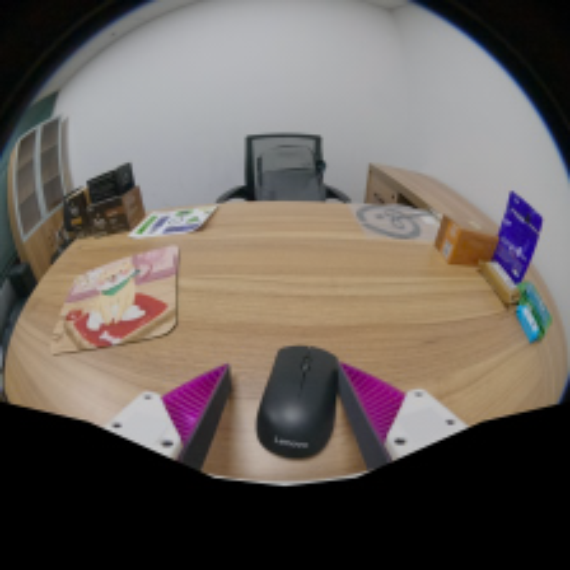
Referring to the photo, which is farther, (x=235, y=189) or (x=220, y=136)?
(x=220, y=136)

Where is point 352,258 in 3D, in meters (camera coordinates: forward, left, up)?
(0.342, -0.107, 0.041)

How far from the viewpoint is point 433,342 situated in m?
0.216

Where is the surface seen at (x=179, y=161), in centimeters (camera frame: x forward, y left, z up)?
(136.5, 80.6, 93.2)

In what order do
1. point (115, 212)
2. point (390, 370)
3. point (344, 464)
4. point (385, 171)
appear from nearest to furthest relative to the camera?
point (344, 464) → point (390, 370) → point (115, 212) → point (385, 171)

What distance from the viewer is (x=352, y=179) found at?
1499 mm

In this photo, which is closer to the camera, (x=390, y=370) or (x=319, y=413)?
(x=319, y=413)

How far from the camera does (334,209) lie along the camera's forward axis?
0.489 metres

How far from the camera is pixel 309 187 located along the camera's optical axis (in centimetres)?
99.3

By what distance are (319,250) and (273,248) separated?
7.5 cm

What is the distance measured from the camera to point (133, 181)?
423 mm

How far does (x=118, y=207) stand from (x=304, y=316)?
19.72 inches

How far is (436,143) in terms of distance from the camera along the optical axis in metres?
0.939

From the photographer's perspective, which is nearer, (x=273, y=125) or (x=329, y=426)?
(x=329, y=426)

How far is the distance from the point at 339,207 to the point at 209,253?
323 mm

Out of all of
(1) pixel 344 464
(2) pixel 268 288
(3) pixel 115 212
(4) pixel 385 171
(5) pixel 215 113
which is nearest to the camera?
(1) pixel 344 464

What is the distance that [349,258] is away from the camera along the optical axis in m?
0.342

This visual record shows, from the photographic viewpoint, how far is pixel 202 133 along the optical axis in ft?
4.080

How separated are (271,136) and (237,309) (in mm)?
1140

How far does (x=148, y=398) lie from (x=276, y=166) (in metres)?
1.106

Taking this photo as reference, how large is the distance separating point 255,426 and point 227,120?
5.502 ft

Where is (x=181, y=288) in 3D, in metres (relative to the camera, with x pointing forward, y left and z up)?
(0.286, 0.143, -0.007)

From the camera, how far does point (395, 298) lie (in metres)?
0.272
